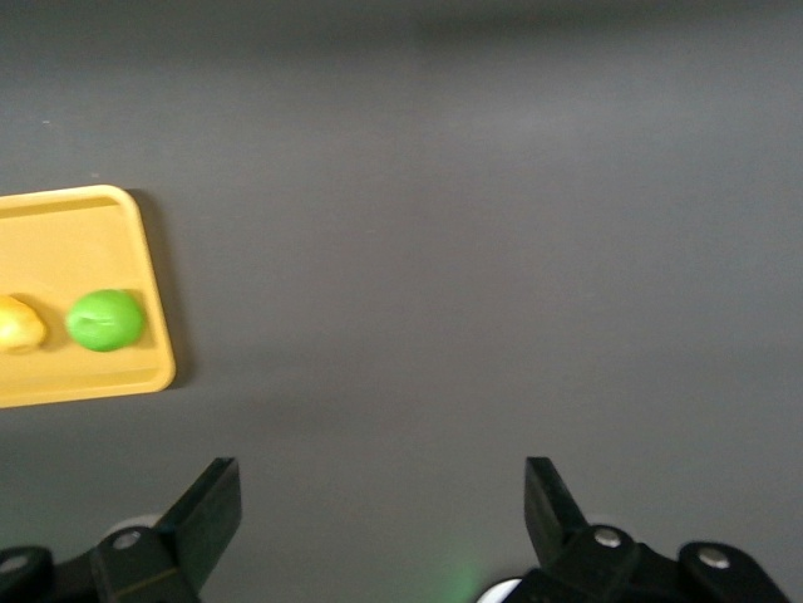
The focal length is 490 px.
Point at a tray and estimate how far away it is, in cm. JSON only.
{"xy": [74, 233], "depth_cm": 59.9}
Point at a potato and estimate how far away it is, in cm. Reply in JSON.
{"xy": [16, 325], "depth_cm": 57.6}
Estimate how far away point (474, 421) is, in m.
0.66
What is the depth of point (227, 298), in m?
0.62
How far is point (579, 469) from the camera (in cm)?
68.2
